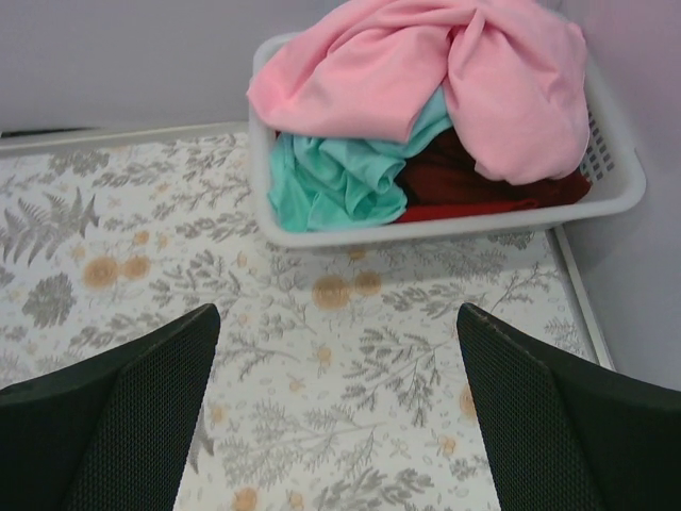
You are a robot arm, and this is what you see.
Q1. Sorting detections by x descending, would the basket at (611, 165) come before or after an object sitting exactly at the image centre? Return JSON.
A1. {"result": "before"}

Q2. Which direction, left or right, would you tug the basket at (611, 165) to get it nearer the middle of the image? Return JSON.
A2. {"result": "left"}

